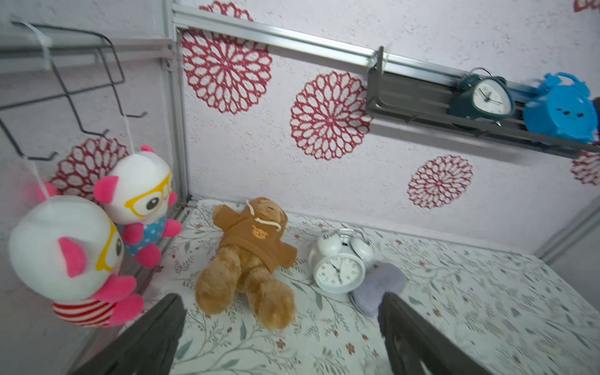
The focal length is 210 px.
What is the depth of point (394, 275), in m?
0.473
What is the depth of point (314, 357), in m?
0.348
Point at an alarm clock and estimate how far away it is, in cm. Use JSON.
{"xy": [340, 257], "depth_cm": 40.0}
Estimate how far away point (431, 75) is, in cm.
42.3
